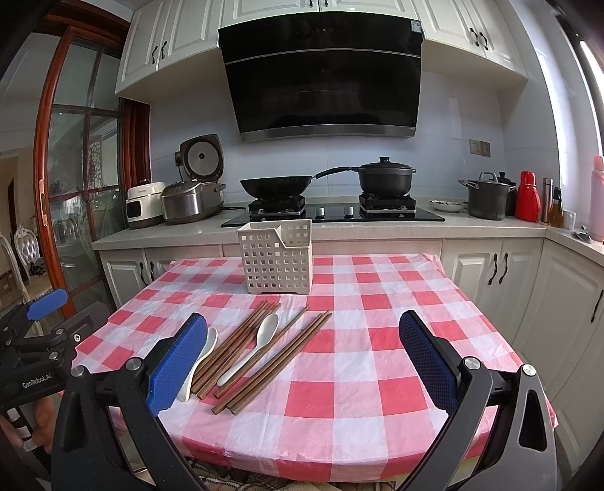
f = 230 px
**Question:** Along the viewing direction, how far away is point x=256, y=296? No need to be exact.
**Answer:** 50 centimeters

**Question:** Give me the depth of point x=379, y=103. No need to be exact.
**Answer:** 91 centimeters

**Question:** If I'm looking through this camera, how far away is point x=389, y=143? No need to be exact.
**Answer:** 111 centimeters

**Question:** Tell me the distance between the camera and point x=404, y=426. No need to be exact.
**Answer:** 18 centimeters

**Question:** What's the distance to point x=274, y=83 from the camera position? No need to be exact.
**Answer:** 87 centimeters

